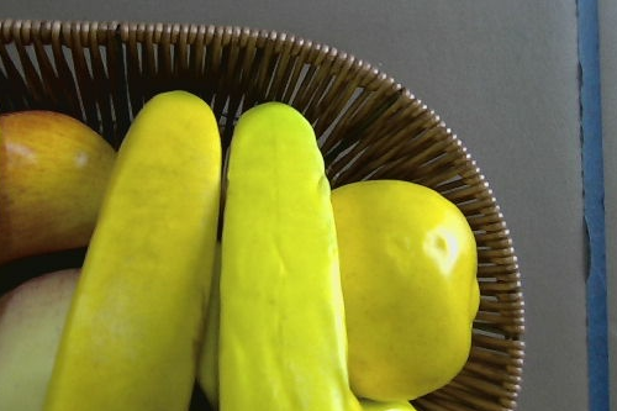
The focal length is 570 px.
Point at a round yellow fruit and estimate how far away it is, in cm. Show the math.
Pixel: (406, 240)
Endpoints: (399, 180), (421, 393)
Size in pixels = √((421 − 399)² + (393 − 180)²) = 214 px
True size ≈ 7.2 cm
Depth = focal length × true size ÷ size in pixels = 570 × 7.2 ÷ 214 = 19.2 cm
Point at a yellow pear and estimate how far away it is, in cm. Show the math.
Pixel: (54, 159)
Endpoints: (49, 252), (59, 113)
Size in pixels = √((59 − 49)² + (252 − 113)²) = 139 px
True size ≈ 5.0 cm
Depth = focal length × true size ÷ size in pixels = 570 × 5.0 ÷ 139 = 20.5 cm
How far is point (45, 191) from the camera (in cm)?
19.2
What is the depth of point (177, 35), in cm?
20.7
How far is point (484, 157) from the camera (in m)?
0.260
